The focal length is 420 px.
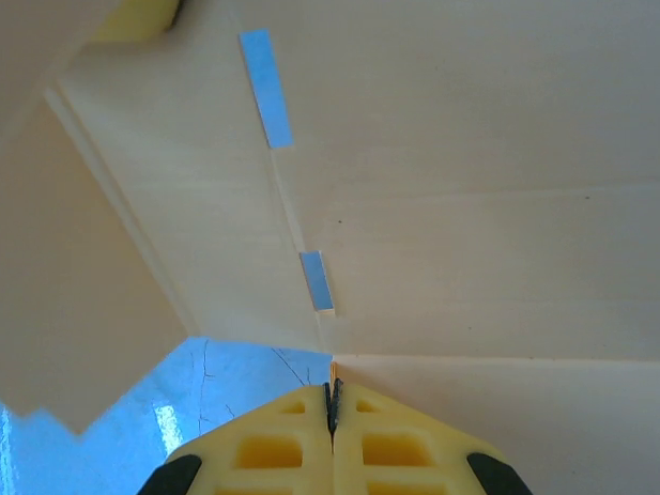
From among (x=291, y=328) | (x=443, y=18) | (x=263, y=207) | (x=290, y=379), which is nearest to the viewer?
(x=443, y=18)

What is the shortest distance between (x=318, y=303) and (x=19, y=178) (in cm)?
6.5

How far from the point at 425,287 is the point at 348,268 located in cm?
1.7

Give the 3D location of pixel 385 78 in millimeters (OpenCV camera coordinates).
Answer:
(9, -27, 67)

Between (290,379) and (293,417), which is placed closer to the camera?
(293,417)

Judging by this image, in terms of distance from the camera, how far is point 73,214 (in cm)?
8.6

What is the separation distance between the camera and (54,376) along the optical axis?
0.274ft

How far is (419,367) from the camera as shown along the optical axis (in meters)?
0.10

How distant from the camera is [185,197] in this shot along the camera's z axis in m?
0.09

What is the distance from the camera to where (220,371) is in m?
0.15

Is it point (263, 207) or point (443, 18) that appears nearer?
point (443, 18)

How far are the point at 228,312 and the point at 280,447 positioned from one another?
0.05 m

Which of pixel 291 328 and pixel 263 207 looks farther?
pixel 291 328

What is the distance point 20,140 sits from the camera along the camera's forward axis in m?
0.07

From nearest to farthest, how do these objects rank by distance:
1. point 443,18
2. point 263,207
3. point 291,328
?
point 443,18, point 263,207, point 291,328

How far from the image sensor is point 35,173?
3.09 inches

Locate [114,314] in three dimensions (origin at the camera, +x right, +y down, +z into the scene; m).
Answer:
(-0.050, 0.016, 0.096)

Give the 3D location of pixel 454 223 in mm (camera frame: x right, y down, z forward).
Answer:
(23, -4, 79)

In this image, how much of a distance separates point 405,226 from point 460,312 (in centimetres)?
2.5

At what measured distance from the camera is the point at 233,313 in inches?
4.34

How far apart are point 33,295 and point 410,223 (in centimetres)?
7.4

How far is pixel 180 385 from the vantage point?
0.15 metres
